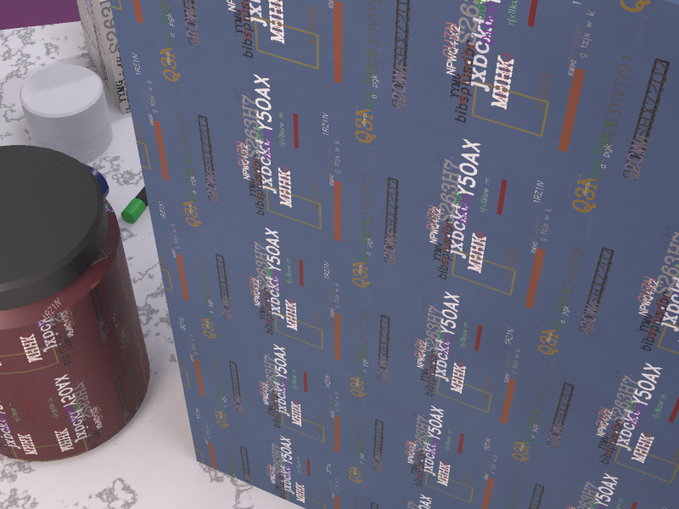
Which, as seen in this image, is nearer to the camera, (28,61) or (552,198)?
(552,198)

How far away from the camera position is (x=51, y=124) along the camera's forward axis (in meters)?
0.59

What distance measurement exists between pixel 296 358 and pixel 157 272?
0.644 ft

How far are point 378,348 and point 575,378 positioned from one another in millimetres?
69

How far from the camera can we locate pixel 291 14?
27.0 centimetres

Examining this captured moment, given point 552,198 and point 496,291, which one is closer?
point 552,198

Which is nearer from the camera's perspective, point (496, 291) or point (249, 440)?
point (496, 291)

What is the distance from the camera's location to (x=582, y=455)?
13.65 inches

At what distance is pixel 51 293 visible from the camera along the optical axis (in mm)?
405

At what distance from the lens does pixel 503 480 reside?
378mm

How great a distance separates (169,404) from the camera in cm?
50.4

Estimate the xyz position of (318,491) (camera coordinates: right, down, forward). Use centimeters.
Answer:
(-0.9, 10.2, 44.9)

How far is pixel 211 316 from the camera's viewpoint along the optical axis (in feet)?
1.28

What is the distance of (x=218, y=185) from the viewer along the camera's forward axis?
0.33 m

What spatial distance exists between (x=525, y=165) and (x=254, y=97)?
0.263 ft

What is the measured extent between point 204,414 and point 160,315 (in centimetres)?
10.7

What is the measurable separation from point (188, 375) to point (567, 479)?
15.8 centimetres

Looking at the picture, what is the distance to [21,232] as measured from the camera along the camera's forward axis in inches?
16.17

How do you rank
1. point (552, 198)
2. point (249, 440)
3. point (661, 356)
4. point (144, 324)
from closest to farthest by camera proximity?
1. point (552, 198)
2. point (661, 356)
3. point (249, 440)
4. point (144, 324)

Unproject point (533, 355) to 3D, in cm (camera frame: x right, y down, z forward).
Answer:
(6.0, 3.1, 32.2)

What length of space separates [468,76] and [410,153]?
3.4 centimetres

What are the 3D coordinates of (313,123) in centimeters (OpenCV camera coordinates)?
(-0.7, -3.7, 29.4)

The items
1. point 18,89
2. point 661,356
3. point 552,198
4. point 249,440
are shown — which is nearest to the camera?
point 552,198
